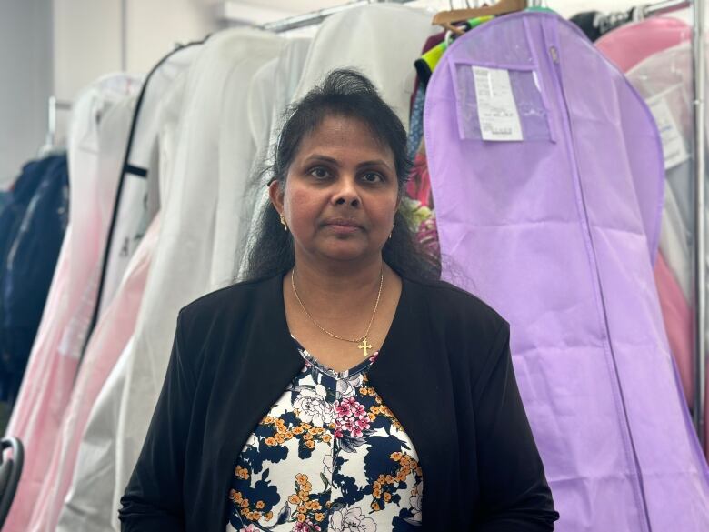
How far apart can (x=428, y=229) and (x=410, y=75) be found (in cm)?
40

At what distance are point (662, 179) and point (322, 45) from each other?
78 centimetres

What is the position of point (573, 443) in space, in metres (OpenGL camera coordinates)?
(0.37, -0.30, -1.44)

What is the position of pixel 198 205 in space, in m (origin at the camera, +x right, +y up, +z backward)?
(-0.34, 0.13, -1.86)

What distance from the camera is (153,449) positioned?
1182mm

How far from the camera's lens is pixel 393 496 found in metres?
1.10

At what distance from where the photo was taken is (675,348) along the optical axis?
1.83 meters

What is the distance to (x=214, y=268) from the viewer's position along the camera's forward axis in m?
1.78

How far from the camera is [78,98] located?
270 cm

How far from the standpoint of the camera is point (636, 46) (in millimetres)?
2025

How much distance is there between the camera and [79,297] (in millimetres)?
2383

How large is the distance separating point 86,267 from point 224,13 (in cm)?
217

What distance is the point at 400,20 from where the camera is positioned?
1.81 metres

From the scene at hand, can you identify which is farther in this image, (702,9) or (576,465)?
(702,9)

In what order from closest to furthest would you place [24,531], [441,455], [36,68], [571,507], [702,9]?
[441,455] → [571,507] → [702,9] → [24,531] → [36,68]

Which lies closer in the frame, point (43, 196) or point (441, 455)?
point (441, 455)

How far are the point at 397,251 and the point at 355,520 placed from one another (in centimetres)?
41

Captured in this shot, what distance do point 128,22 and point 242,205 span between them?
8.19 feet

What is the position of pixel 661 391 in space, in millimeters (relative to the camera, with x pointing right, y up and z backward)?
(560, -229, -1545)

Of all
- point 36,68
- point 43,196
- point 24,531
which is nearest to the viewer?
point 24,531

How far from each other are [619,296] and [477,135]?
40cm

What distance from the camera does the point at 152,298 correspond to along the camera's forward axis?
1802 millimetres

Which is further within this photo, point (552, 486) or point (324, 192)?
point (552, 486)
